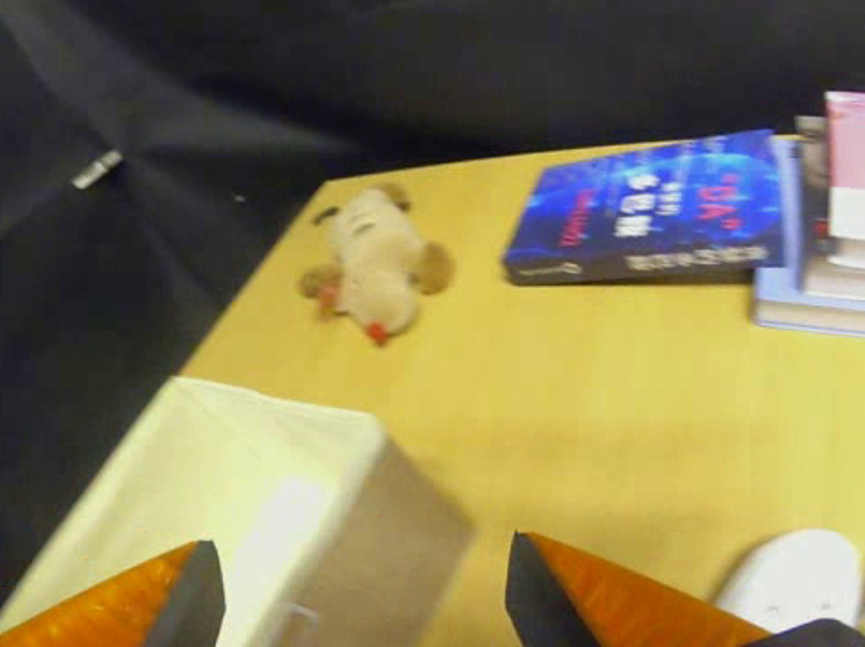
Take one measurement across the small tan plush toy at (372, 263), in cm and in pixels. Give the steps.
Physical span ≈ 14.0 cm
Edges: (318, 302), (418, 231)
Span in the image = √((418 − 318)² + (302 − 231)²) = 123 px
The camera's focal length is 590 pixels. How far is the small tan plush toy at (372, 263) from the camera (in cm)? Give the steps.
Depth = focal length × physical span / span in the image = 590 × 14.0 / 123 = 67.2 cm
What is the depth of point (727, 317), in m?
0.422
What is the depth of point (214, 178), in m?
1.068
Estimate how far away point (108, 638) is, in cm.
8.9
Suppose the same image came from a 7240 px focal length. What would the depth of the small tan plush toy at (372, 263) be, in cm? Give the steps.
Depth = focal length × physical span / span in the image = 7240 × 14.0 / 123 = 824.1 cm
